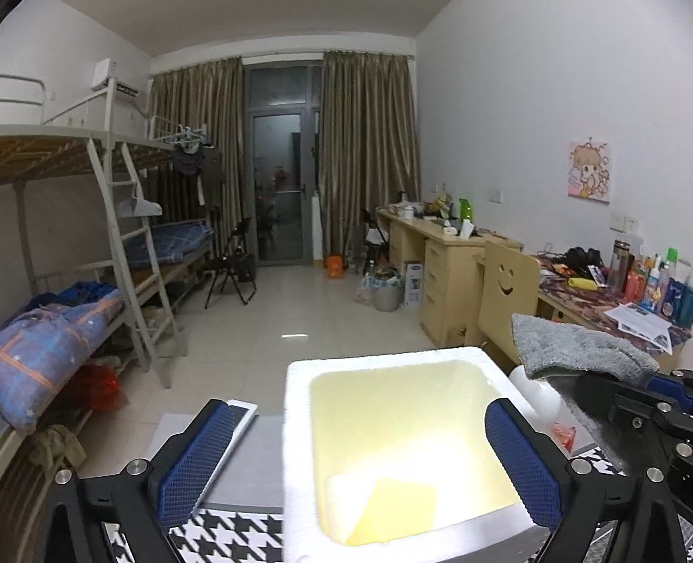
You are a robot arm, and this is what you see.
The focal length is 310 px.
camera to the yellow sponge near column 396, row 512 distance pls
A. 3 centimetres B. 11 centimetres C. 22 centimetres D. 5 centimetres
C.
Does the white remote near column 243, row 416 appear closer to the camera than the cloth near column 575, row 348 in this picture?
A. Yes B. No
B.
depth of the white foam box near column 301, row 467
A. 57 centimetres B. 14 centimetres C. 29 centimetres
B.
